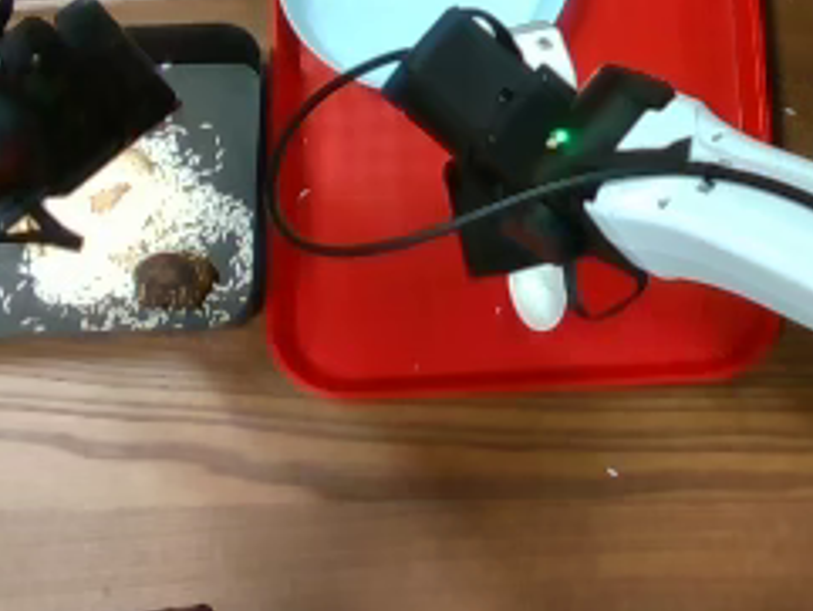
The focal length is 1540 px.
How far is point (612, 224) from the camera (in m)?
0.616
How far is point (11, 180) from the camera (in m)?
0.621
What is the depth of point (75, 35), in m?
0.696
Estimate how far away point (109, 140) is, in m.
0.669
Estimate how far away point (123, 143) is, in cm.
67.5
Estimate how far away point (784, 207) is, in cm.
55.2
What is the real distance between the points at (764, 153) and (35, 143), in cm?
29.7
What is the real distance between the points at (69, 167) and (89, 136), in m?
0.016
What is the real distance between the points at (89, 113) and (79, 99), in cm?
0.7
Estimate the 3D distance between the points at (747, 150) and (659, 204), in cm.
4.0
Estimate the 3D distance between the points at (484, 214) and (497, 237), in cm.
1.4
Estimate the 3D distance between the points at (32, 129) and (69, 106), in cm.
4.5
